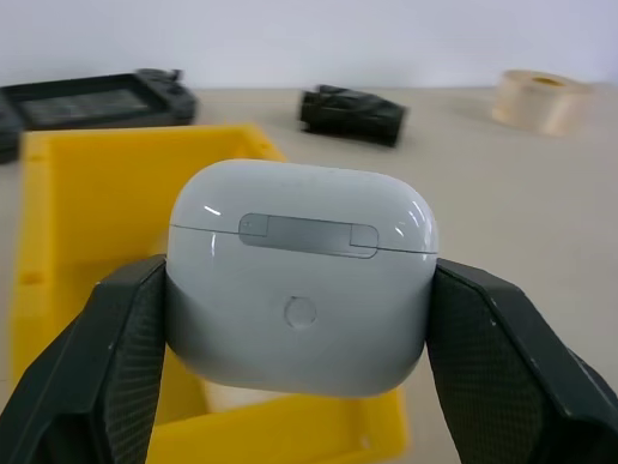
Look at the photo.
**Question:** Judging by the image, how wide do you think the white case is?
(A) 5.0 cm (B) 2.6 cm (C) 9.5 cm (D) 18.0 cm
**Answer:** A

